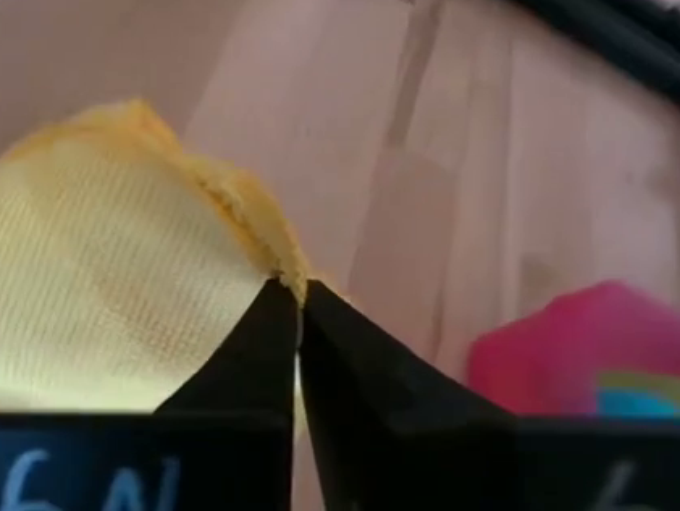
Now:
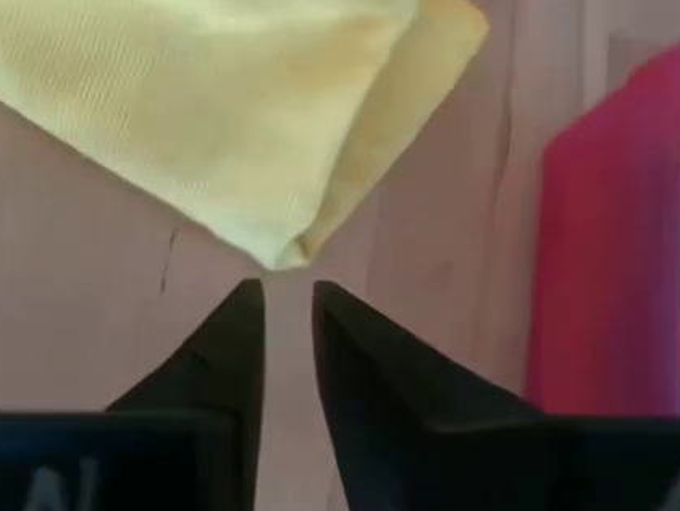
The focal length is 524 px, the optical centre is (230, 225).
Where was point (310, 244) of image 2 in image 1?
hidden
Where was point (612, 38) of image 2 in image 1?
[526, 255]
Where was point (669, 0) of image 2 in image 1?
[567, 232]
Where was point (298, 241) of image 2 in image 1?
hidden
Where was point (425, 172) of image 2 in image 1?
hidden
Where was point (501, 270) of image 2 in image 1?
hidden
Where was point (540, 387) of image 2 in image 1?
out of view
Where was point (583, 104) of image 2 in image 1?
[502, 310]
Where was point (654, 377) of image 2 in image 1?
out of view
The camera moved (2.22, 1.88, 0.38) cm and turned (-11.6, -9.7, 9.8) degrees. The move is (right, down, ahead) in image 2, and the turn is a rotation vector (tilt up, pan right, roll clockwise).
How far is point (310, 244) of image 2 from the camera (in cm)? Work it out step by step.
Match in image 1: hidden, so can't triangulate
Depth by eye ≈ 19.3 cm
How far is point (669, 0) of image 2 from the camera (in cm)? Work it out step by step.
Match in image 1: (567, 232)
Lens distortion: small
Without the rotation = (567, 232) rotated by (11.6, 9.7, -9.8) degrees = (709, 41)
Shift in y = 41 - 0 = 41 px
Pixels from centre = 41 - 225 = -184 px
Depth = (focal length * move down - pixels from centre * move ahead) / shift = (524 * 1.88 - (-184) * 0.38) / 41 = (985.12 - (-69.92)) / 41 = 1055.04 / 41 = 25.7 cm
